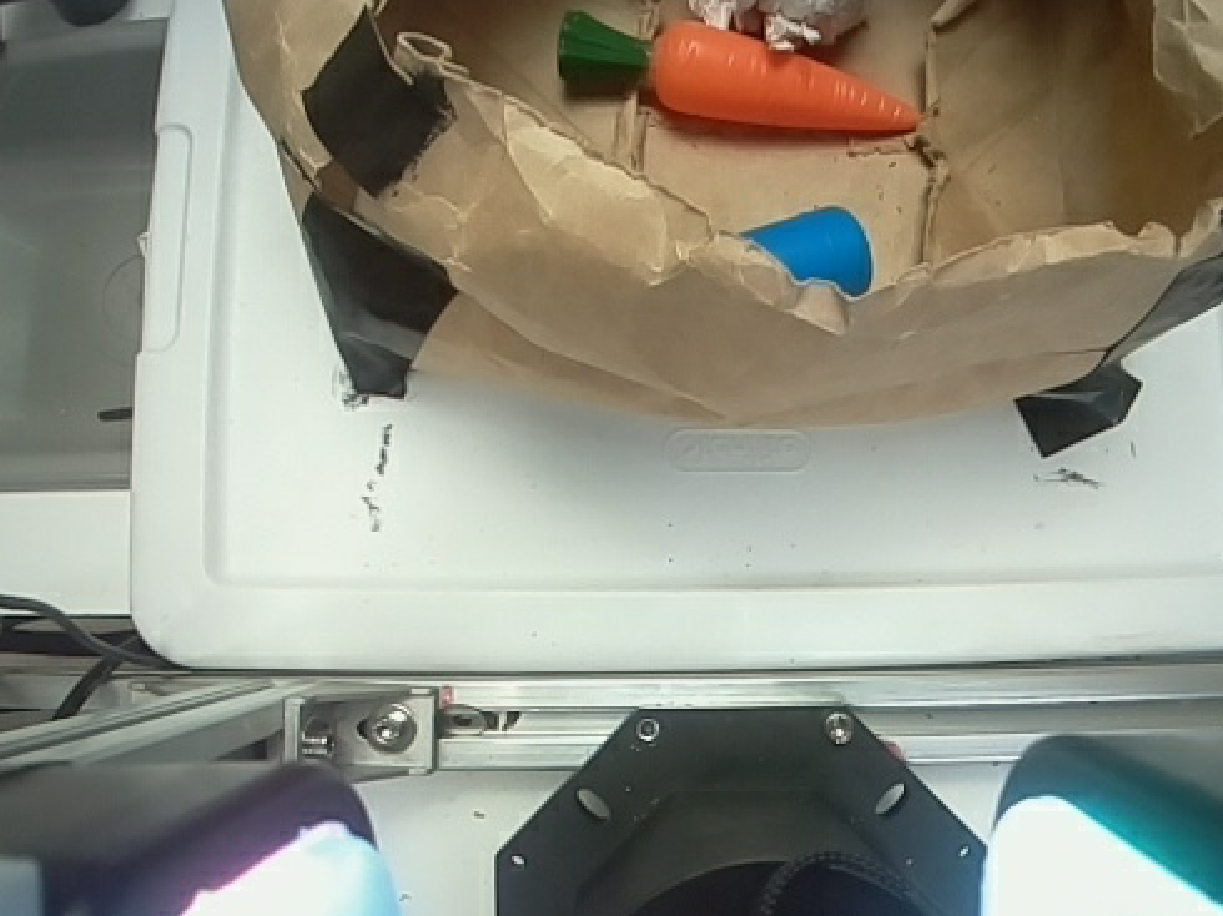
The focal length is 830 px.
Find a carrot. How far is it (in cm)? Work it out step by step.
Location: (707, 73)
Endpoints: (559, 37), (916, 121)
Size in pixels = sqrt((916 - 559)^2 + (121 - 37)^2) = 367 px
Real size ≈ 12.5 cm
Depth = focal length * real size / size in pixels = 830 * 12.5 / 367 = 28.3 cm
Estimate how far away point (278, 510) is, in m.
0.27
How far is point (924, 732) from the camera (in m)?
0.27
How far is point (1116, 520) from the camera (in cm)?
27.9
